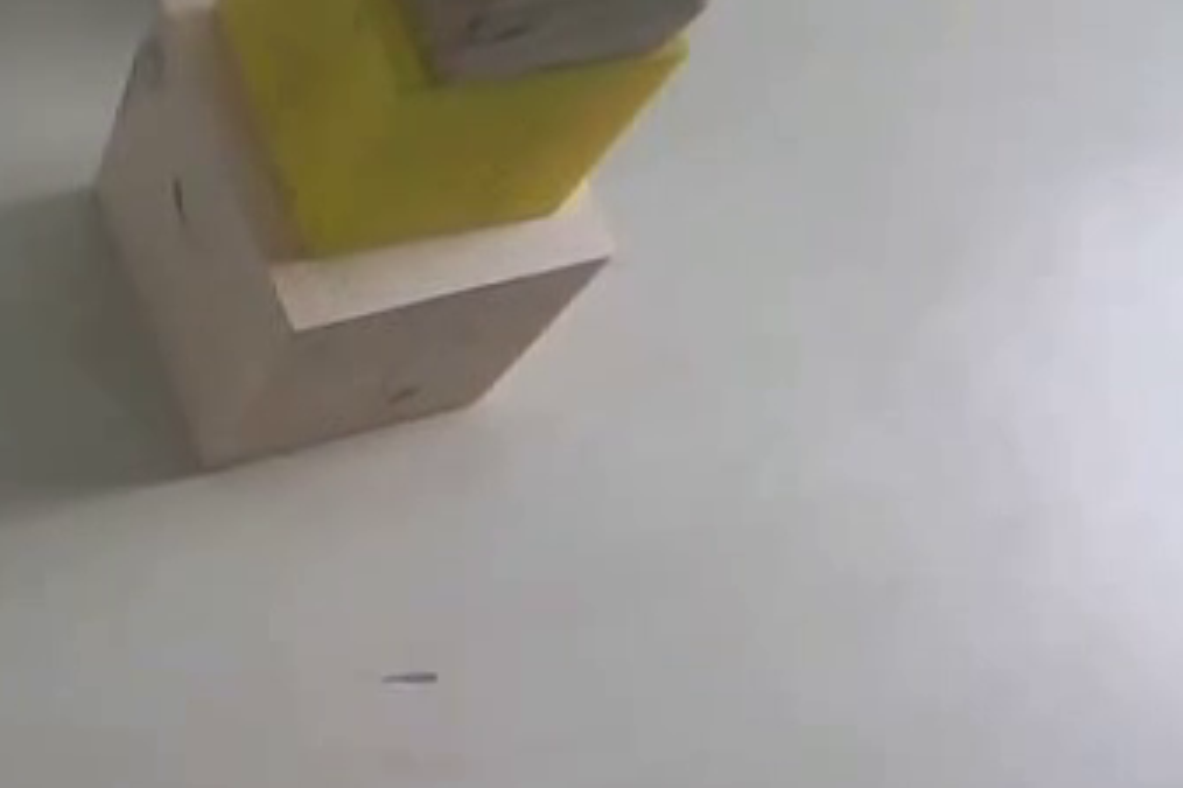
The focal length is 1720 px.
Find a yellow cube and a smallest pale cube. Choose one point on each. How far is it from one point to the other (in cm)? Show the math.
Yellow cube: at (390, 155), depth ≈ 31.4 cm
Smallest pale cube: at (288, 348), depth ≈ 34.8 cm
Gap in the image plane ≈ 3.7 cm
Depth gap = 34.8 − 31.4 = 3.4 cm
Straight-line distance = √(gap in the image plane² + depth gap²) = √(3.7² + 3.4²) = 5.0 cm
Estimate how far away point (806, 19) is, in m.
0.522
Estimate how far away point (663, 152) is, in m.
0.487
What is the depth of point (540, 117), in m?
0.320
